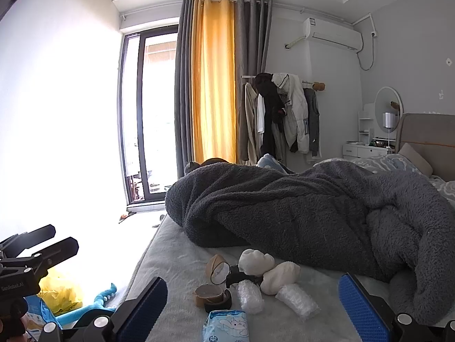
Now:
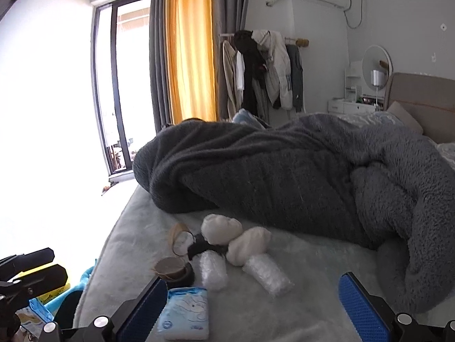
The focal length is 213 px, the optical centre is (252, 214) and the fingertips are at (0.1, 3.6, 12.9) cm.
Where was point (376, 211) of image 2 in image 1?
[389, 247]
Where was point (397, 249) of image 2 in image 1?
[407, 278]
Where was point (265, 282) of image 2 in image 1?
[297, 307]
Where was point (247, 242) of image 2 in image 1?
[280, 274]
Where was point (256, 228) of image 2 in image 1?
[288, 262]
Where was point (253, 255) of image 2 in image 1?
[286, 284]
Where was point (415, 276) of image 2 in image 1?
[421, 295]
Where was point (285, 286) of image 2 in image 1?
[314, 310]
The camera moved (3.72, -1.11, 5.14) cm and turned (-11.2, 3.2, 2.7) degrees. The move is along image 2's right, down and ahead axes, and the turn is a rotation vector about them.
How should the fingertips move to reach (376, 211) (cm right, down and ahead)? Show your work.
Same point in image 1: (389, 247)
Lens distortion: too large to triangulate
Estimated depth ~ 25.7 cm
Right of the camera ~ 17.0 cm
Down from the camera ~ -0.4 cm
From the fingertips = (right, down, depth) - fingertips = (17.0, -0.4, 25.7) - (0.1, 3.6, 12.9) = (16.9, -4.0, 12.8) cm
If I closed now, would that point be between the fingertips? no
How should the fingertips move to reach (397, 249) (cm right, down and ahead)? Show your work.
Same point in image 1: (407, 278)
Lens distortion: too large to triangulate
Estimated depth ~ 25.1 cm
Right of the camera ~ 20.8 cm
Down from the camera ~ 5.1 cm
From the fingertips = (right, down, depth) - fingertips = (20.8, 5.1, 25.1) - (0.1, 3.6, 12.9) = (20.7, 1.5, 12.2) cm
If I closed now, would that point be between the fingertips? no
